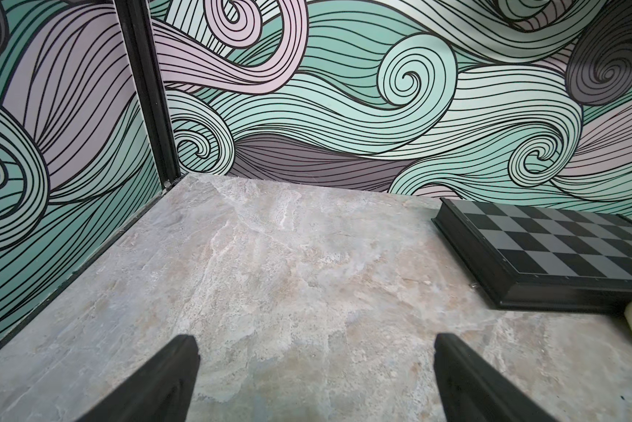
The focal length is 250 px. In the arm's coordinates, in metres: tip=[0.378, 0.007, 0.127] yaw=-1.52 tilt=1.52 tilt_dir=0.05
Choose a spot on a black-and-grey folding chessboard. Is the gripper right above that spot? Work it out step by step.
Black-and-grey folding chessboard: pixel (547, 259)
Spot straight below the gripper: below the image
Error right in the image ≈ 0.281 m
Error up in the image ≈ 0.166 m
Image right, in the arm's axes = (cos(yaw), sin(yaw)) = (cos(-1.52), sin(-1.52)) = (0.051, -0.999)
Image up, in the arm's axes = (-sin(yaw), cos(yaw)) = (0.999, 0.051)
Move = error right × image right + error up × image up = 0.281 × (0.051, -0.999) + 0.166 × (0.999, 0.051) = (0.180, -0.272) m
Goal = tip + move = (0.378, 0.007) + (0.180, -0.272) = (0.558, -0.265) m
Distance to move = √(0.180² + (-0.272)²) = 0.326 m
Lined up (within 0.02 m)? 0.326 ≥ 0.02, so no
